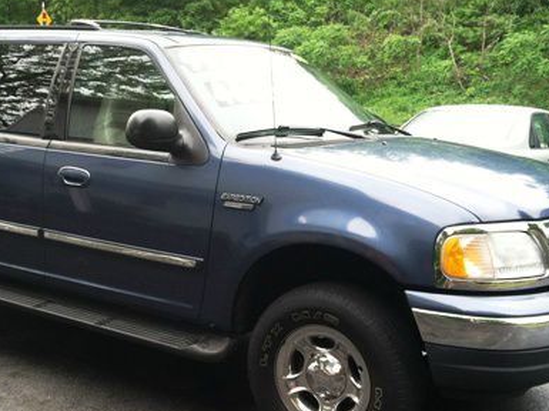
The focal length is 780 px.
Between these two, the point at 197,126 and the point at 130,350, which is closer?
the point at 197,126

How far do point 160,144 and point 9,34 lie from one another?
5.43 feet

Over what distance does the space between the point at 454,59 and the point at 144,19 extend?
1150 cm

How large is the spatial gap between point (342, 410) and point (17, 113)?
2.54 meters

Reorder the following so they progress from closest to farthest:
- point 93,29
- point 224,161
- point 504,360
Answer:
point 504,360
point 224,161
point 93,29

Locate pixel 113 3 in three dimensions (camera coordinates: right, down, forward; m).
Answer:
(-6.22, -7.79, 29.76)

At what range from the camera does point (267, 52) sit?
4681mm

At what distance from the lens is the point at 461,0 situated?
27875 mm

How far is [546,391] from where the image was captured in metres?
4.49

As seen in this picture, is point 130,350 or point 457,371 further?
point 130,350

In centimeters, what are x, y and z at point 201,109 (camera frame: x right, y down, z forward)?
(-36, -48, 387)

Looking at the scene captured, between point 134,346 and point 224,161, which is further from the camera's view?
point 134,346

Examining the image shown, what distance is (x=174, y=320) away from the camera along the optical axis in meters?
3.99

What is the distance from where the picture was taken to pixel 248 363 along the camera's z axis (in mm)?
3683

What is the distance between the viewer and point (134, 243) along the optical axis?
3.95 meters

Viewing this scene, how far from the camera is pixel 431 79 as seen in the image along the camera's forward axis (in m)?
26.0

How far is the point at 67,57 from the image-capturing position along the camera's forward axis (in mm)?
4397

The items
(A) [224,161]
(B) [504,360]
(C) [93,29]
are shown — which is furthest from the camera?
(C) [93,29]

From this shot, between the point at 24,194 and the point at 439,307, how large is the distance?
96.2 inches

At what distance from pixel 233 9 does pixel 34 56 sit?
78.4ft

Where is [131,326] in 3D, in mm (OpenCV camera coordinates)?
(-740, 626, 3995)

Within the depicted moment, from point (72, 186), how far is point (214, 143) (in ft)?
3.04

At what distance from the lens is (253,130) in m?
3.94
